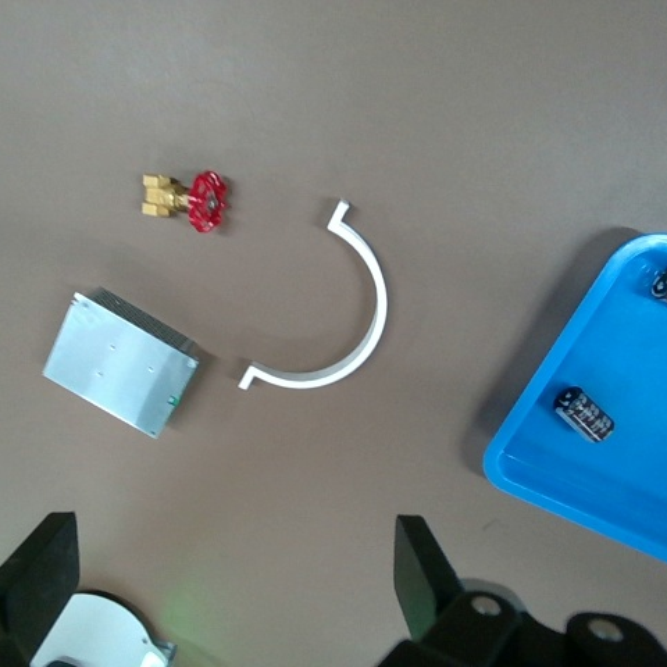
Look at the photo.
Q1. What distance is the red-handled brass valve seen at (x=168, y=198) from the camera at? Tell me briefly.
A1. 0.47 meters, roughly.

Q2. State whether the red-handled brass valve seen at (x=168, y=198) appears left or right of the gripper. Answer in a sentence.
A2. Pretty sure it's left.

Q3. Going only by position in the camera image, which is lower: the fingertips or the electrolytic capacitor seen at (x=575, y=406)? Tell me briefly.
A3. The fingertips are lower in the camera image.

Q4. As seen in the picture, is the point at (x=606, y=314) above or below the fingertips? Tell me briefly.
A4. The point at (x=606, y=314) appears above the fingertips in the picture.

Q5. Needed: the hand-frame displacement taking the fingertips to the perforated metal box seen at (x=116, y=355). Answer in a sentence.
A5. Travel 0.14 meters to the left, 0.02 meters up and 0.35 meters forward.

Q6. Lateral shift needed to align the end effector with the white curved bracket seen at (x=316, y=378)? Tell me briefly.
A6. Roughly 0.05 meters to the right.

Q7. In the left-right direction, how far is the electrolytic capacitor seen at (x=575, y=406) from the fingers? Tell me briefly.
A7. 0.28 meters to the right.

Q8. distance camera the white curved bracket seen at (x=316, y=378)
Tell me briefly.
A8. Somewhere near 0.51 meters.

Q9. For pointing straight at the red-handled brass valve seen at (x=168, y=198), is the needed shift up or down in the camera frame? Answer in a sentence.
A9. Move up in the image.

